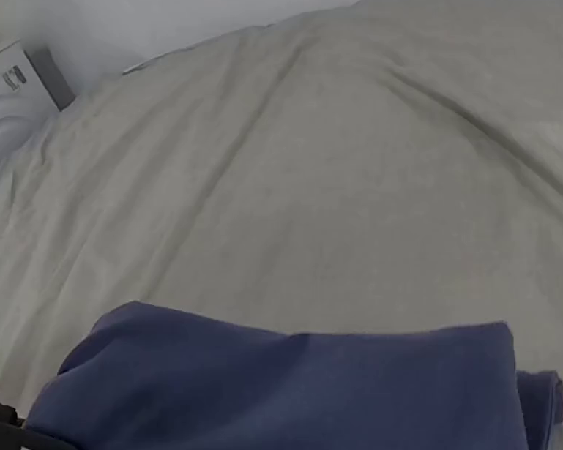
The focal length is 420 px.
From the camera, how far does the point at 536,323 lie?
0.527 ft

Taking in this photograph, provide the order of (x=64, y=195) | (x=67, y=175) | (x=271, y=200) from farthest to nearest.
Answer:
(x=67, y=175)
(x=64, y=195)
(x=271, y=200)

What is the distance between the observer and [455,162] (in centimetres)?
26.7

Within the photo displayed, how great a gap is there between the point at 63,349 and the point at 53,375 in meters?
0.021

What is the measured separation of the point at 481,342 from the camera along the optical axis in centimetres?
11.8

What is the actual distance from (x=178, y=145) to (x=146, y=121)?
17.8 centimetres

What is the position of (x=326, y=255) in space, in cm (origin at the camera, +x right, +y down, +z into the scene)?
(2.6, 1.8, 24.0)

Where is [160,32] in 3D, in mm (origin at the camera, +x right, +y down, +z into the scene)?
(-386, -623, 1238)

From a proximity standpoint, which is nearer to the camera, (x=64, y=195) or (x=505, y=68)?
(x=505, y=68)

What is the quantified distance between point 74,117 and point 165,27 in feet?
1.453

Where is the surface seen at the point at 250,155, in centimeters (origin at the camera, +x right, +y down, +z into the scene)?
(-2.7, -6.2, 37.0)

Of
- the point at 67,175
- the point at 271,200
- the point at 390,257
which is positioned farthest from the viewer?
the point at 67,175

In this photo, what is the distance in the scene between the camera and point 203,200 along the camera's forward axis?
339 mm

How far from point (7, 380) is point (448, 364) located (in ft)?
1.034

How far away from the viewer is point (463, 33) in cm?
49.8

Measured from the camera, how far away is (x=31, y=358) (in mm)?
272

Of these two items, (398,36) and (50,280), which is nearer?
(50,280)

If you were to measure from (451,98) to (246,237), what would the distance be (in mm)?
196

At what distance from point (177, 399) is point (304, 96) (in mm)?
359

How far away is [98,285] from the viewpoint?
0.303 metres

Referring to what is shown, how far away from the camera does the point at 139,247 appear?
1.050 ft

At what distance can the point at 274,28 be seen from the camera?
0.908 m

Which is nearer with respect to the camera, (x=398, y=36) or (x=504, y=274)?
(x=504, y=274)
